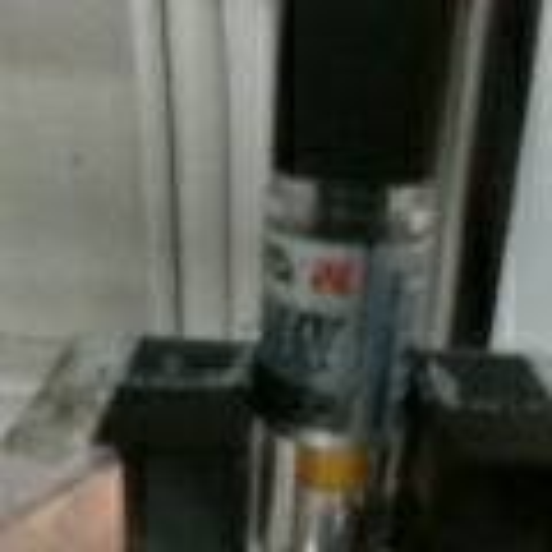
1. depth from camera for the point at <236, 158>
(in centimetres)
Close to 12.8 centimetres.
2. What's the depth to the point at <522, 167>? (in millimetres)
219 millimetres.
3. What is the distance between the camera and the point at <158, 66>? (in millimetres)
The camera is 121 millimetres from the point at <158, 66>.
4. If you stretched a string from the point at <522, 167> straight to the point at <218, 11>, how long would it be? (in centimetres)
Looks like 13.0 centimetres.
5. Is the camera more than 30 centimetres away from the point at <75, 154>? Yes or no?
No.
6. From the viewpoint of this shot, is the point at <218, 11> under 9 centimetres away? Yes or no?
No.
